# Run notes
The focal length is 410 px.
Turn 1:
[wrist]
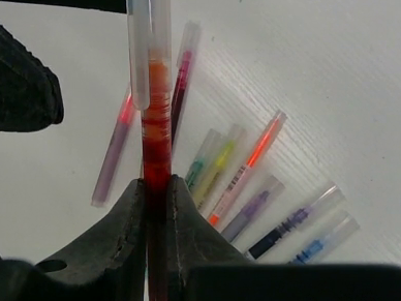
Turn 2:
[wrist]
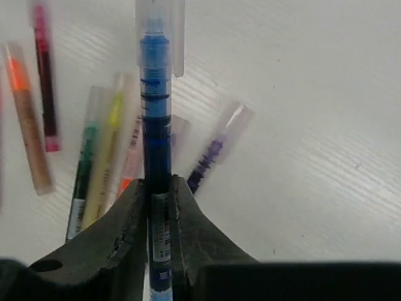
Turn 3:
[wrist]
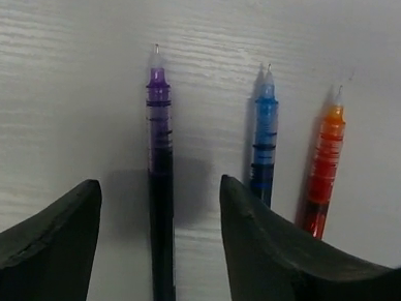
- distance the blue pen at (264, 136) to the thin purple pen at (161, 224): 0.052 meters.
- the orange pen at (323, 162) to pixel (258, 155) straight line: 0.027 meters.
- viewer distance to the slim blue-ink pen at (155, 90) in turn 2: 0.126 meters.
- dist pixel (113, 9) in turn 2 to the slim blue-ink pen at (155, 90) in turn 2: 0.196 meters.
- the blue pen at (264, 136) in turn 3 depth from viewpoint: 0.158 meters.
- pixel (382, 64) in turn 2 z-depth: 0.278 meters.
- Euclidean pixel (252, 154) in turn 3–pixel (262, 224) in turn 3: 0.067 meters.
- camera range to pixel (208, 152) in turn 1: 0.346 meters.
